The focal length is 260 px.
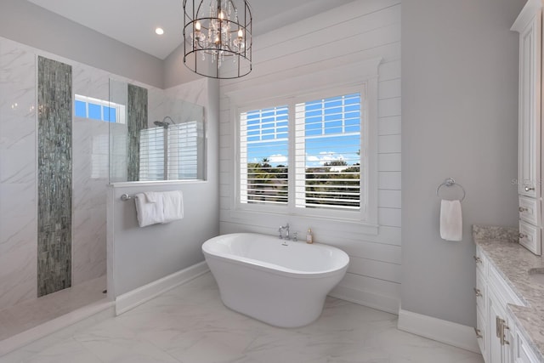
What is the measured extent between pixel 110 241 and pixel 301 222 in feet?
6.05

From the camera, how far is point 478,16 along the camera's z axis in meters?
1.78

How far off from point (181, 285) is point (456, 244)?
8.76 feet

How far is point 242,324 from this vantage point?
2.19 m

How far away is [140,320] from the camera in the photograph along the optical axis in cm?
226

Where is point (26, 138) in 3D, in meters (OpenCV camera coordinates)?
(-2.36, -0.41, 2.51)

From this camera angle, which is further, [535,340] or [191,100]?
[191,100]

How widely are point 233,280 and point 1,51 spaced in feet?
9.66

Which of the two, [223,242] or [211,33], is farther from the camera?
[223,242]

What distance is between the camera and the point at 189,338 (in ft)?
6.58

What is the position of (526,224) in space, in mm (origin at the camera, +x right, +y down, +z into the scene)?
(1501, 251, 1539)

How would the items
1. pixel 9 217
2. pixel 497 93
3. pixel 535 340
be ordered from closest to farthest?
pixel 535 340 → pixel 497 93 → pixel 9 217

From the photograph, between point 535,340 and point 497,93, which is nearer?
point 535,340

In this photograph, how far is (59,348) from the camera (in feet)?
6.23

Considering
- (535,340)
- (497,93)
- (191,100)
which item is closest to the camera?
(535,340)

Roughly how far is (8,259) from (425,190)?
370 cm

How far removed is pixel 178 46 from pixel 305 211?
2810 mm

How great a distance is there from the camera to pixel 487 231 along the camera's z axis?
5.75 feet

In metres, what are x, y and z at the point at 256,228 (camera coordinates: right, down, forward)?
(-0.19, 0.58, 3.21)

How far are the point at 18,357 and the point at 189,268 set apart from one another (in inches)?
60.3

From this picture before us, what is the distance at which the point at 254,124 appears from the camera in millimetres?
3213

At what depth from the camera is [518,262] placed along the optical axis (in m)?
1.31

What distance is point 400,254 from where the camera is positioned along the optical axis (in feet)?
7.61
